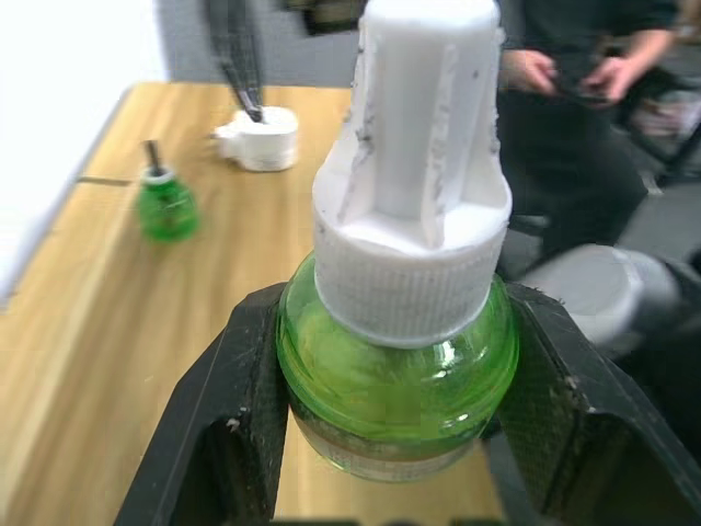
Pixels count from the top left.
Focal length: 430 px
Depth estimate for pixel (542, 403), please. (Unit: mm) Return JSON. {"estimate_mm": 66}
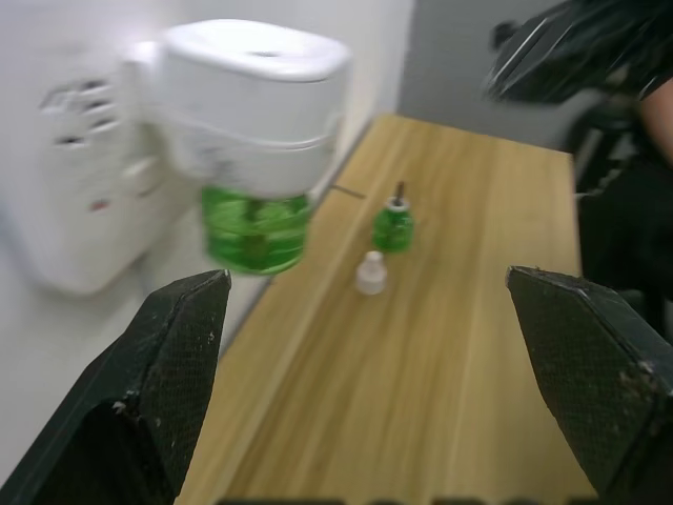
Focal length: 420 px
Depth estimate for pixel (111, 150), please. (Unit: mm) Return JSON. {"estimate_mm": 134}
